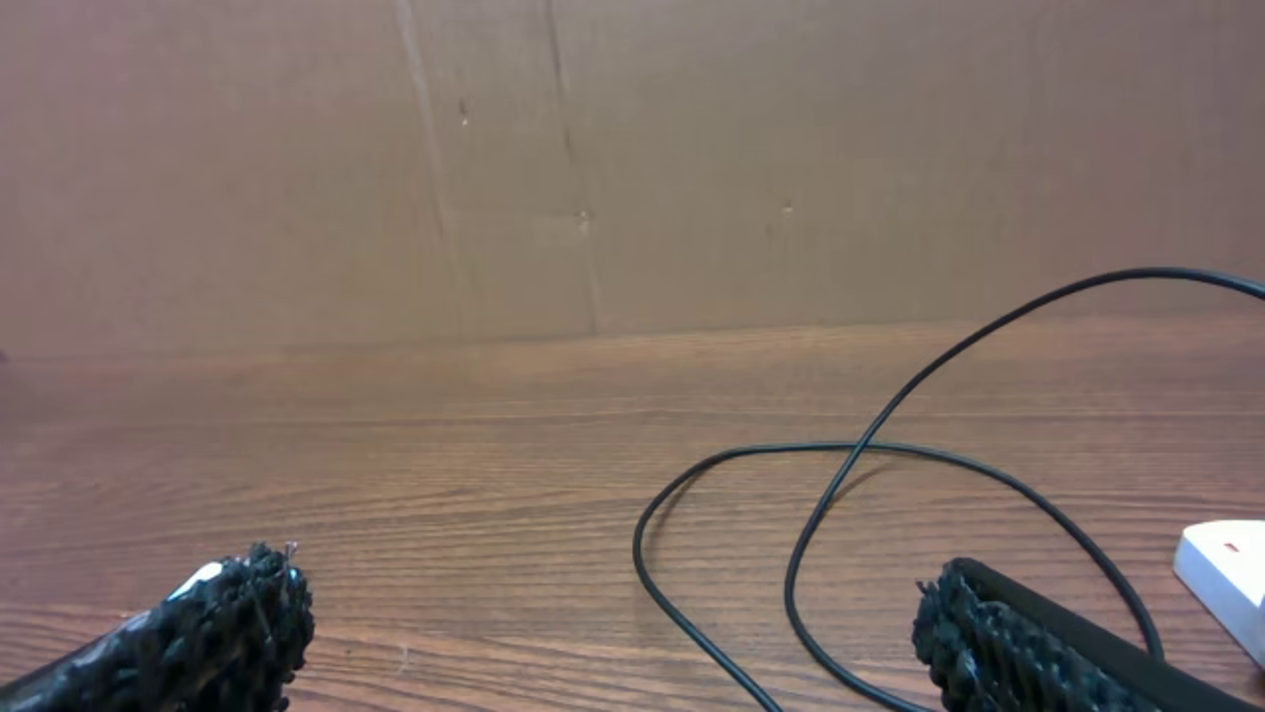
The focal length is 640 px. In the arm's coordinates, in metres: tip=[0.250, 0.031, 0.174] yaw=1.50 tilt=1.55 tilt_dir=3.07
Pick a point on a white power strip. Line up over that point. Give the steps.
White power strip: pixel (1218, 562)
Where the gripper would land: below the image
Error right in the image ≈ 0.242 m
Error up in the image ≈ 0.141 m
Image right, in the arm's axes = (cos(yaw), sin(yaw)) = (cos(1.50), sin(1.50)) = (0.071, 0.997)
Image up, in the arm's axes = (-sin(yaw), cos(yaw)) = (-0.997, 0.071)
Move = error right · image right + error up · image up = 0.242 · (0.071, 0.997) + 0.141 · (-0.997, 0.071) = (-0.123, 0.251) m
Goal = tip + move = (0.250, 0.031) + (-0.123, 0.251) = (0.127, 0.282) m
Distance to move = √((-0.123)² + 0.251²) = 0.280 m
Lined up before moving (within 0.02 m)? 0.280 ≥ 0.02, so no
